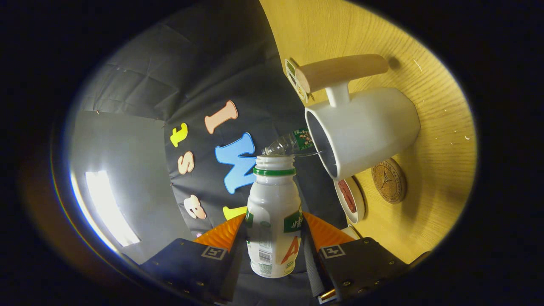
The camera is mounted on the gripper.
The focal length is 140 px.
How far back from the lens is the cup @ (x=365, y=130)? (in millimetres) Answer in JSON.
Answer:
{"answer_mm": 69}
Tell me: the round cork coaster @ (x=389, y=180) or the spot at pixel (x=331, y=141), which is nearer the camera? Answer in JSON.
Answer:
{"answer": "spot at pixel (x=331, y=141)"}
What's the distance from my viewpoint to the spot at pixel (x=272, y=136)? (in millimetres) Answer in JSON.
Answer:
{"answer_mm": 792}
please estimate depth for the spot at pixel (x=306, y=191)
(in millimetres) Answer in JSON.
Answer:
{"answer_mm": 699}
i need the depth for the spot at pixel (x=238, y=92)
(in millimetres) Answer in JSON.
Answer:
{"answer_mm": 884}
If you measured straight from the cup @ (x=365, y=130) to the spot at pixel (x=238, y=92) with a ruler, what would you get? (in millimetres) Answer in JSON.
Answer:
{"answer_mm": 1026}
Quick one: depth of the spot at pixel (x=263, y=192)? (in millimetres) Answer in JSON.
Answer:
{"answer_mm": 103}
